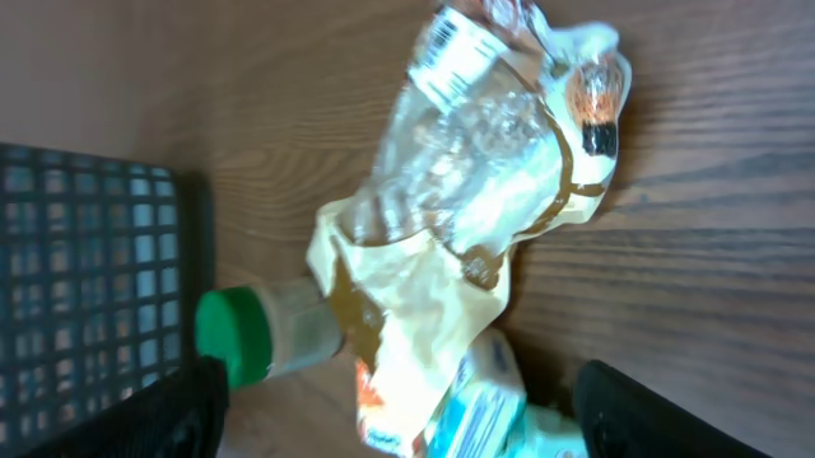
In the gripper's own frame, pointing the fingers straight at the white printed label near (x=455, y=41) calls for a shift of 2 centimeters to the right and 7 centimeters up.
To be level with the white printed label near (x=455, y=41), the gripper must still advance 14 centimeters.
